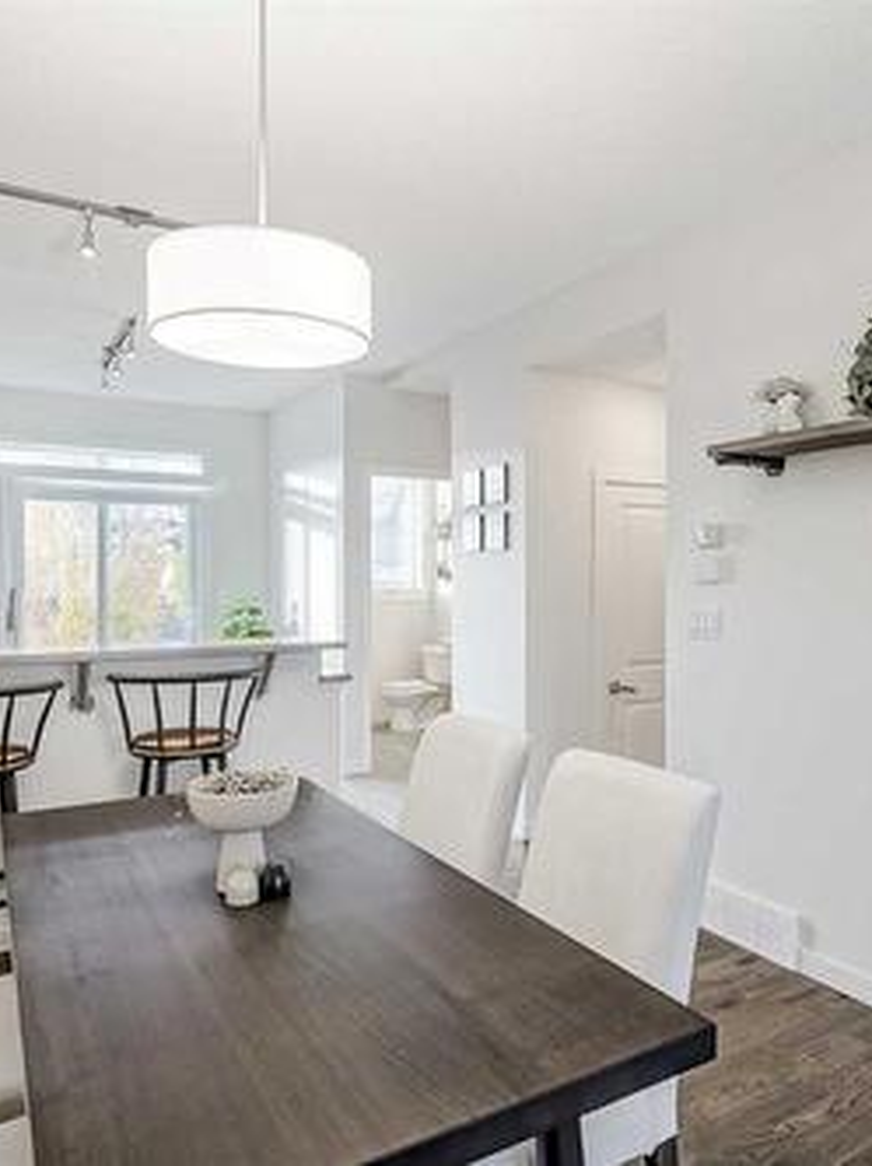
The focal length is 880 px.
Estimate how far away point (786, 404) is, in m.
2.900
